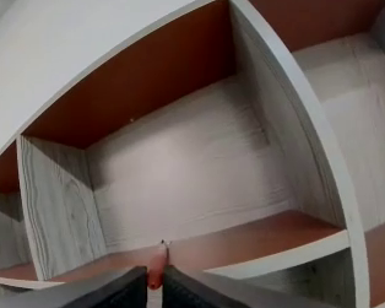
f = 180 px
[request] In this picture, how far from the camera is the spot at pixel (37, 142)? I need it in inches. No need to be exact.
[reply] About 9 inches
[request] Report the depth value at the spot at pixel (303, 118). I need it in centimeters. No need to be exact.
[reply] About 13 centimeters
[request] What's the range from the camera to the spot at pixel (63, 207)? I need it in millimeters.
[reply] About 219 millimeters
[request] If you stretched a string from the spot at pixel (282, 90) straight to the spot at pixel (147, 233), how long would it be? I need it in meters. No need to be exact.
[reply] About 0.25 meters
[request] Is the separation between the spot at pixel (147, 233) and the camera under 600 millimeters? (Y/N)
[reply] Y
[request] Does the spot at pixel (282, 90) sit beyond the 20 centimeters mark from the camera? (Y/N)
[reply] N
